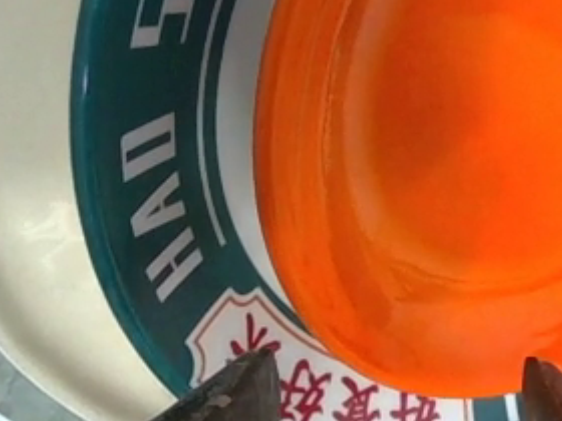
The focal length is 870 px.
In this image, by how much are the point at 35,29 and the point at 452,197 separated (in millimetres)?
83

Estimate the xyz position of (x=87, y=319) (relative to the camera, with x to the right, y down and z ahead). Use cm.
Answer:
(-3.7, 2.2, 17.6)

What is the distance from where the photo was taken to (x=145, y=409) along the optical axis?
19.5cm

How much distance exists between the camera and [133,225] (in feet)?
0.49

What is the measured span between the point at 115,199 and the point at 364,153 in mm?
46

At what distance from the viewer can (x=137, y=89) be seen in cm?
13.9

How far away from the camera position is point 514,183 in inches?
7.14

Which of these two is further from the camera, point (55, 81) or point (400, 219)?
point (400, 219)

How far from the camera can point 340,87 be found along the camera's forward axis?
0.15 metres

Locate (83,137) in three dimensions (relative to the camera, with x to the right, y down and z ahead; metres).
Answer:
(-0.028, -0.010, 0.134)

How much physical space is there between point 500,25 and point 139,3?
7.0cm

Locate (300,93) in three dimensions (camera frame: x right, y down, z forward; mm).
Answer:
(4, -18, 135)

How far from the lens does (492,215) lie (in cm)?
18.2

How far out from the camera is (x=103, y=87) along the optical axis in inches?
5.16

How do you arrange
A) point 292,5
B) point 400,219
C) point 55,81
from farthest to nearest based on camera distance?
point 400,219 > point 55,81 > point 292,5

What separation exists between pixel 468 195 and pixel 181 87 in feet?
0.21

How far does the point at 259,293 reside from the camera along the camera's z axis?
0.587ft

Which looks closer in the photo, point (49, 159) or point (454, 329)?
point (49, 159)

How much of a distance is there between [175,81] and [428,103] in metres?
0.05

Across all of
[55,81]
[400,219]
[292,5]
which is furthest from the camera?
[400,219]

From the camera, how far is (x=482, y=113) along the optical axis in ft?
0.56

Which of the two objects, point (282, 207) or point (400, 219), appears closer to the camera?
point (282, 207)

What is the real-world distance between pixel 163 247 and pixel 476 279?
0.230 ft
